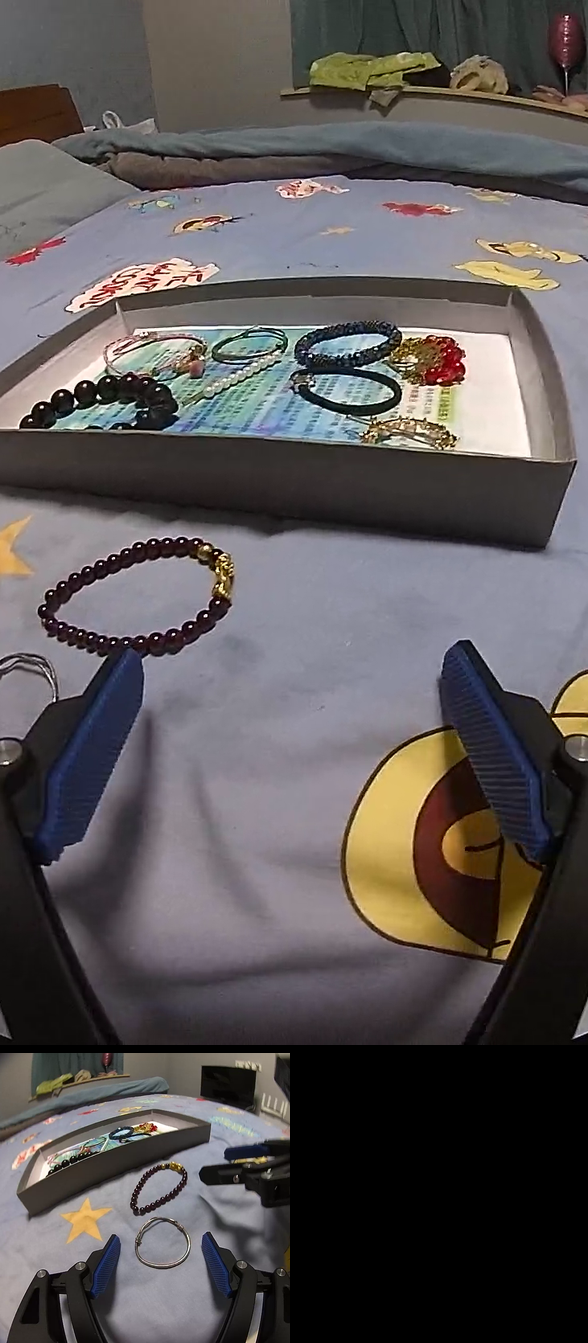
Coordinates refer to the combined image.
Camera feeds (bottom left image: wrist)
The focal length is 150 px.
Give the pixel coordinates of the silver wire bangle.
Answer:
(163, 1242)

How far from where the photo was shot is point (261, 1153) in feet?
0.405

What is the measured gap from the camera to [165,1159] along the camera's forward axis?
0.616 ft

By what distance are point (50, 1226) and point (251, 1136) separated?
0.446 meters

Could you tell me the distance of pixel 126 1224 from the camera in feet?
0.441

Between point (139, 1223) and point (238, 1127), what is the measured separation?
403mm

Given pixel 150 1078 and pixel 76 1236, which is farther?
pixel 150 1078

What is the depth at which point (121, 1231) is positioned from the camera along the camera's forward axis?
13.0 centimetres

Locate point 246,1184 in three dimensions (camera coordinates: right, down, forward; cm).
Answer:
(7.3, -1.0, 8.8)

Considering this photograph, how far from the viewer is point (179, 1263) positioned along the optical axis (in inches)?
4.23

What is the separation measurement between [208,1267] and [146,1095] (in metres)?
1.351

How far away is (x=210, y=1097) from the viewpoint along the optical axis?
130.0cm

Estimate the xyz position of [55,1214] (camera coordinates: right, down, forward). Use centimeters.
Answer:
(-9.9, 1.8, 14.0)

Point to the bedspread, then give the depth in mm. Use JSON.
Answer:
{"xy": [43, 1256], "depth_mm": 107}

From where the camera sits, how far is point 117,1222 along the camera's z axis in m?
0.136

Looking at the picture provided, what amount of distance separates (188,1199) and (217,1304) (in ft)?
0.337

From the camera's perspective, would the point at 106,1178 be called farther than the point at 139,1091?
No

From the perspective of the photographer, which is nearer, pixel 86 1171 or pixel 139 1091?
pixel 86 1171

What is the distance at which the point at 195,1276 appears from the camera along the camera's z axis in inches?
3.87
